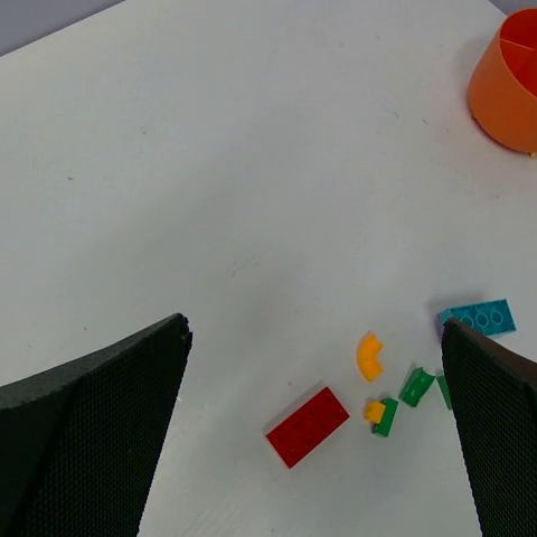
Which should be considered closer to the gripper's fingertips, the green legos or the bowl at 534,106?
the green legos
Suppose the gripper slides to the right. Is it moving toward the red lego at 308,427? (Y/N)
N
The bowl at 534,106 doesn't move. Which way, right or left, does the orange lego at 370,355 need to travel in the image to reach it?
right
To drag the red lego at 308,427 across to the bowl at 534,106, does it go up or down in the image?
up
Compared with the orange lego at 370,355, is the bowl at 534,106 down or up in the picture?
up
